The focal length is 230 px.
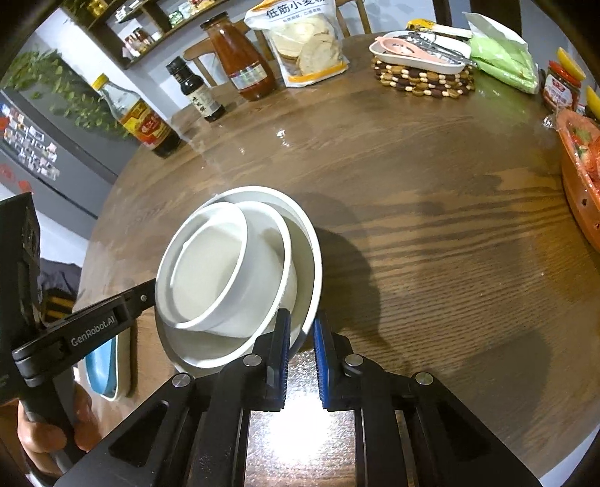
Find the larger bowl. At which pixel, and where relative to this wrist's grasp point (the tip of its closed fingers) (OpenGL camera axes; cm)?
[306, 265], offset (0.4, 3.1, -0.2)

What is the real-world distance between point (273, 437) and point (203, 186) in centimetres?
30.0

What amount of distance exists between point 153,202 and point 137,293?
27.1cm

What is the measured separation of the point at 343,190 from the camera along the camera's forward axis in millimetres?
202

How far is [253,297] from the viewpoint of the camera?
4.75 inches

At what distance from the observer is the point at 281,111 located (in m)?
0.29

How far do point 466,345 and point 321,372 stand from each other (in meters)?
0.12

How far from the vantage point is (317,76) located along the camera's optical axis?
283 millimetres

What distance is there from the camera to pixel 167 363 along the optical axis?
202mm

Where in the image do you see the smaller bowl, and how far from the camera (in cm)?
[210,270], 16.7 cm

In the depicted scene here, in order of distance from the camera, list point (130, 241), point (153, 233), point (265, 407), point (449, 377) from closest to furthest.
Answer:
point (265, 407) < point (449, 377) < point (153, 233) < point (130, 241)

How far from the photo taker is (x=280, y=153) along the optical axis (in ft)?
0.83

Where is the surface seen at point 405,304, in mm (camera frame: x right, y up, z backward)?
(76, -34, -148)

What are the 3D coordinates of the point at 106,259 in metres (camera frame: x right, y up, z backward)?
(-0.388, -0.006, -0.352)

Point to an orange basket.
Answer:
[578, 180]

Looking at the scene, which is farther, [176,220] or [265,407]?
[176,220]

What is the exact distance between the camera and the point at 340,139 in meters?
0.23

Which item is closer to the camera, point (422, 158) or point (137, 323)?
point (422, 158)

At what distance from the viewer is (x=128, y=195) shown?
41.0 centimetres

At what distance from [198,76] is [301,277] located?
40.6cm
